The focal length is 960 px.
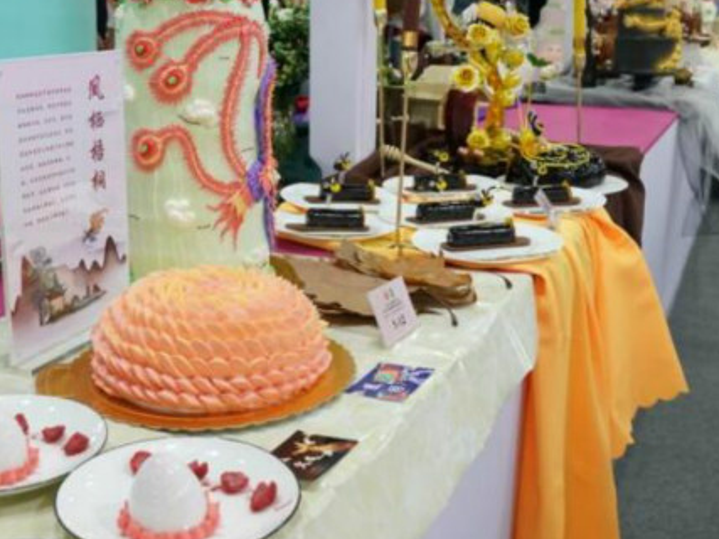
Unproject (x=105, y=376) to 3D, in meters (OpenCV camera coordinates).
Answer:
(-0.23, 0.10, 0.85)

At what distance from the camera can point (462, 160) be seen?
6.42ft

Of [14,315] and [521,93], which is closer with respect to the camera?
[14,315]

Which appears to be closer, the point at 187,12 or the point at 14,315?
the point at 14,315

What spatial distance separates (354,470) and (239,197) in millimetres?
458

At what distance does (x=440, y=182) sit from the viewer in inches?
67.6

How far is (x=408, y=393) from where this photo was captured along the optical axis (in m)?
0.93

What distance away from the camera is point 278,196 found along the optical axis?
64.7 inches

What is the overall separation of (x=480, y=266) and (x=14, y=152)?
2.29ft

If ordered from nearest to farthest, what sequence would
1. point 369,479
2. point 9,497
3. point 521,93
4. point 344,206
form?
point 9,497
point 369,479
point 344,206
point 521,93

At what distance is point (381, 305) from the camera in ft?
3.42

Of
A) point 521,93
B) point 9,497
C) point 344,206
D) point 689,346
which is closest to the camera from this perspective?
point 9,497

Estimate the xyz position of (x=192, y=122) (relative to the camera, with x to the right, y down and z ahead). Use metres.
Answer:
(-0.19, -0.17, 1.08)

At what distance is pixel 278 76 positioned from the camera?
2.00 m

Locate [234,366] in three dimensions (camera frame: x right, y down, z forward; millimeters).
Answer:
(-108, 84, 824)

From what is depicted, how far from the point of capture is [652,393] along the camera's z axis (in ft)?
6.13

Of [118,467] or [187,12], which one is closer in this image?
[118,467]

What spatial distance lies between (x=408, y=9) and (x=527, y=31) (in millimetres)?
824

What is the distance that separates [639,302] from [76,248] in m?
1.15

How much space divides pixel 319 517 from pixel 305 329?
0.73 feet

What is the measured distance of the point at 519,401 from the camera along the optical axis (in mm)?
1383

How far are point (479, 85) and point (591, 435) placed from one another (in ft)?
2.44

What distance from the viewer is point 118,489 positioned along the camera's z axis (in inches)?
26.6
